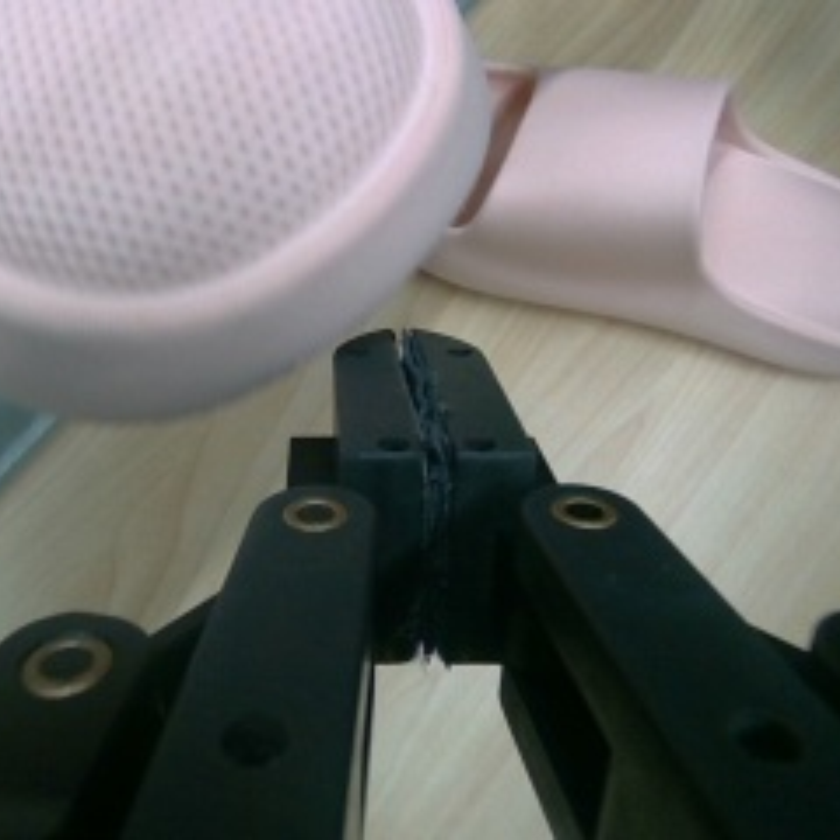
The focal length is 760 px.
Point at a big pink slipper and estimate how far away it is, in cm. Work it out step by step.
Location: (642, 218)
Edge pixels: (667, 326), (726, 88)
Size in the image = √((726 - 667)² + (326 - 88)²) = 245 px
True size ≈ 9.5 cm
Depth = focal length · true size / size in the image = 760 · 9.5 / 245 = 29.5 cm
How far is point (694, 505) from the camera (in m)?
0.329
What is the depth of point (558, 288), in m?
0.321
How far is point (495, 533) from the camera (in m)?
0.090
